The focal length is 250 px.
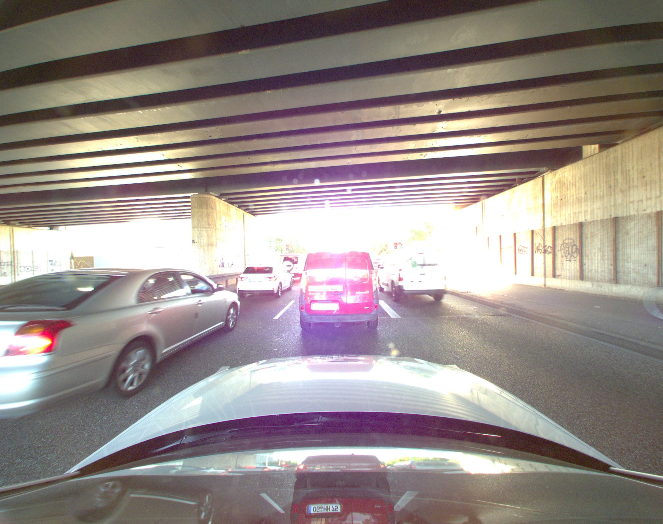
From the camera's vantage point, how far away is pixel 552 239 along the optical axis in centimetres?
985

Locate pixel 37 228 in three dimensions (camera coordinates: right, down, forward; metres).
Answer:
(-28.44, -3.03, 23.60)

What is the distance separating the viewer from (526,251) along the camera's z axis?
11.2 metres

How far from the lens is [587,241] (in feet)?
27.5

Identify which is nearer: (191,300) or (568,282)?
(191,300)

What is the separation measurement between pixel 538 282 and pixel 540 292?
6.77 ft

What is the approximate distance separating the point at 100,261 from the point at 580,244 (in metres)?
39.6

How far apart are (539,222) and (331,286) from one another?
10.4m

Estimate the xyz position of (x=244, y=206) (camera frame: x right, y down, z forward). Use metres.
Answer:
(-6.24, -3.61, 16.95)

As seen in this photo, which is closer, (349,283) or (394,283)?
(349,283)

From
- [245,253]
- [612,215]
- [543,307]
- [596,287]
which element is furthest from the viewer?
[245,253]

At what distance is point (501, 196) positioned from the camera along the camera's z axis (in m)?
12.8

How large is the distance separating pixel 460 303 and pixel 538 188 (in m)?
6.47

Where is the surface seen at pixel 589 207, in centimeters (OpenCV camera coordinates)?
(853, -176, 833)

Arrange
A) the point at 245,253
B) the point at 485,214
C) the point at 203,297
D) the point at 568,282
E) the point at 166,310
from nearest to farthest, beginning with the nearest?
the point at 166,310 < the point at 203,297 < the point at 568,282 < the point at 485,214 < the point at 245,253

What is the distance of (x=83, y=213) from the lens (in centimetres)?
1796

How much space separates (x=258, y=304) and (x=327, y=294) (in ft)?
14.7

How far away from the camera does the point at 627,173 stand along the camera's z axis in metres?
7.25

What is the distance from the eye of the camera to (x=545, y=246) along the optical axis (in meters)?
10.2

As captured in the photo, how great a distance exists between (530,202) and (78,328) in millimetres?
14242

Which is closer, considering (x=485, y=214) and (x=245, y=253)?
(x=485, y=214)

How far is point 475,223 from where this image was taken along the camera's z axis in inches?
603

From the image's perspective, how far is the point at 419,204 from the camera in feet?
59.8
